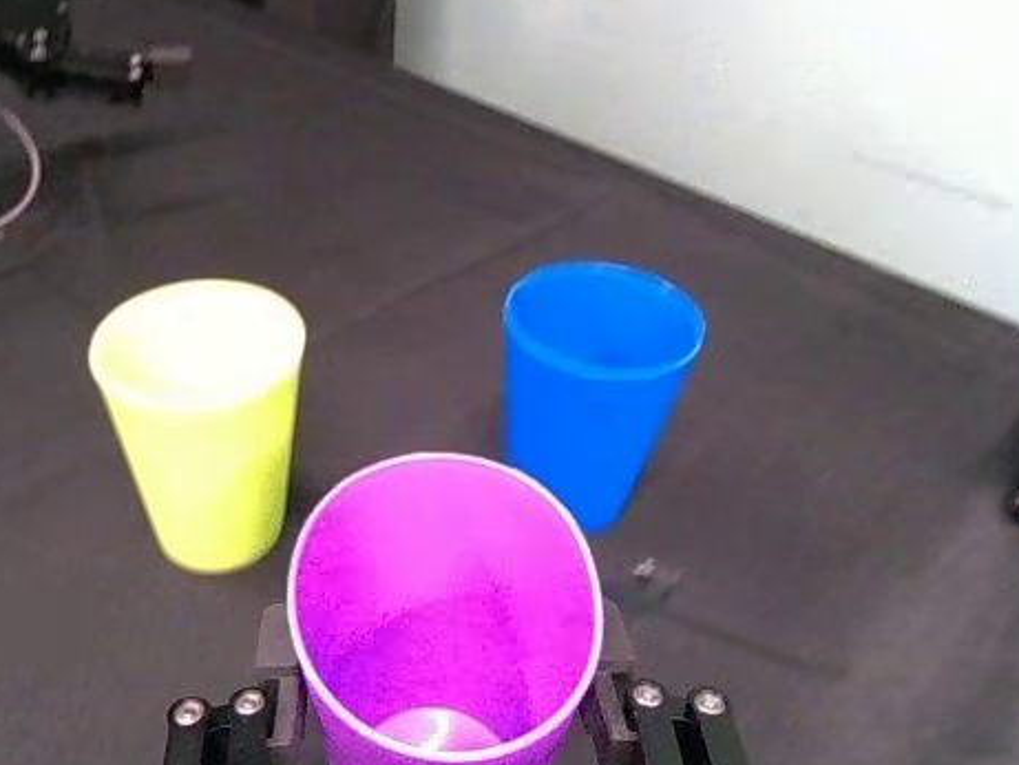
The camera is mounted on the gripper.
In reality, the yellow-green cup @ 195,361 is 52 mm wide.
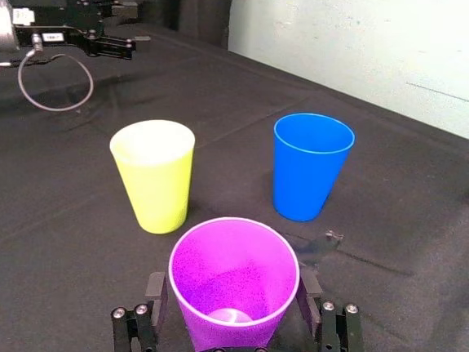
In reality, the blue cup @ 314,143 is 52 mm wide.
